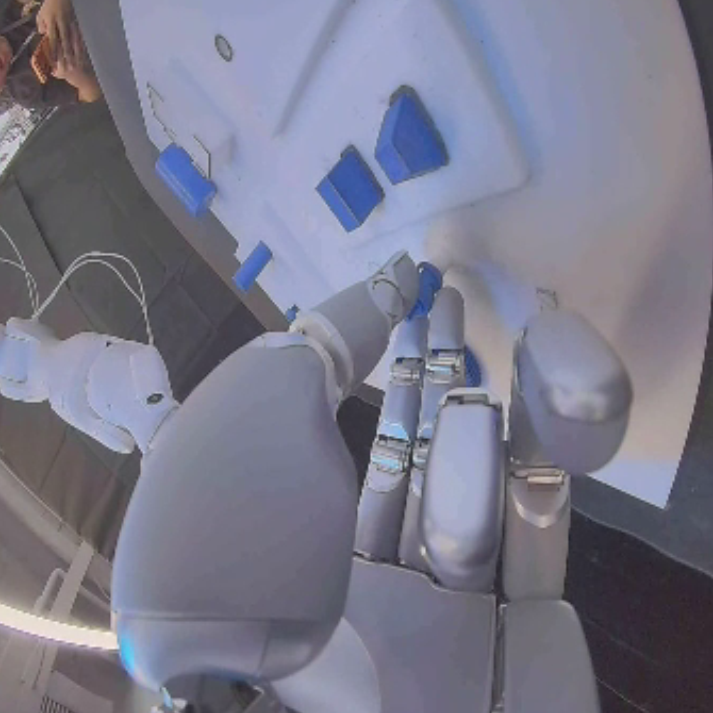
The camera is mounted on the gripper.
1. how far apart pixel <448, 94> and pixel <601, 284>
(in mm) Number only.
71
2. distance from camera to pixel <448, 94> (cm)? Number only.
7.2
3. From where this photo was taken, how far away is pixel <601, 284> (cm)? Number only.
8.1
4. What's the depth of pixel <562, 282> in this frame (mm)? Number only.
93
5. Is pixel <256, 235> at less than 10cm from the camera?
No
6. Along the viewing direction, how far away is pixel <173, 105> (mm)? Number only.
145
